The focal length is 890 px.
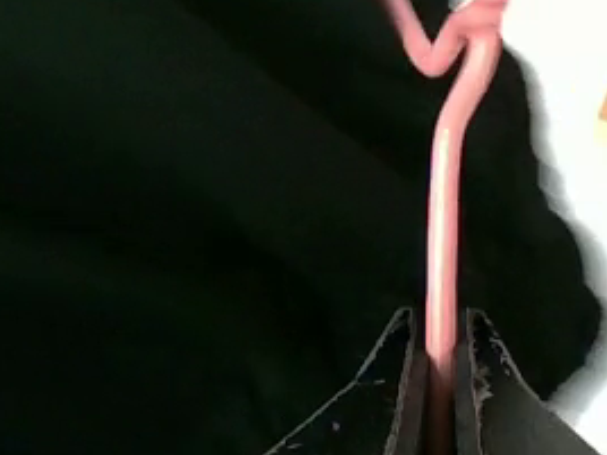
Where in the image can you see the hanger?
[449, 168]

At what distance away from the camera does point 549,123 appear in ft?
1.685

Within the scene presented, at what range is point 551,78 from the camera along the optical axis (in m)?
0.525

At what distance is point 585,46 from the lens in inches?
20.32

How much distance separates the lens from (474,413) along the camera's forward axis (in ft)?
0.319
